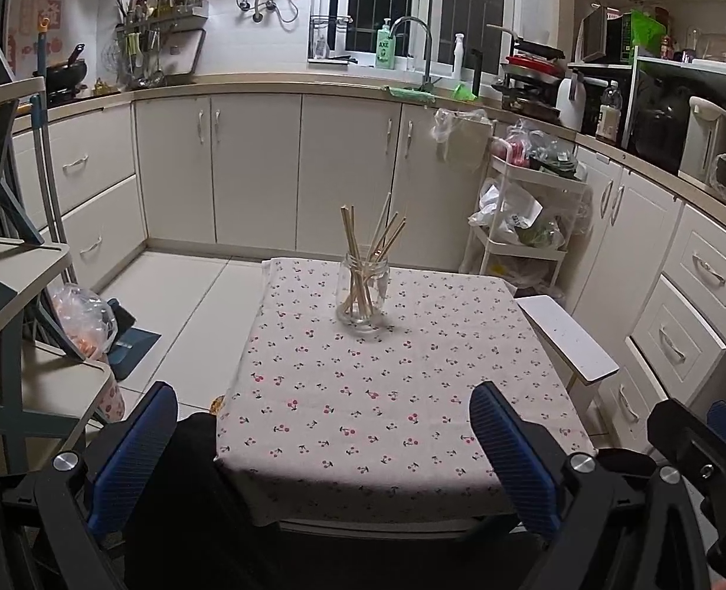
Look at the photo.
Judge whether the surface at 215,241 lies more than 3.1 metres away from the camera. no
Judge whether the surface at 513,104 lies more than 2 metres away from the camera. no
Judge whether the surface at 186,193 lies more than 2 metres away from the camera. no
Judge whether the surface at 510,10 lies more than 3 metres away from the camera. no
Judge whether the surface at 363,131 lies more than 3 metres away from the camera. no
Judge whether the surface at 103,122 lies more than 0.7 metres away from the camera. yes
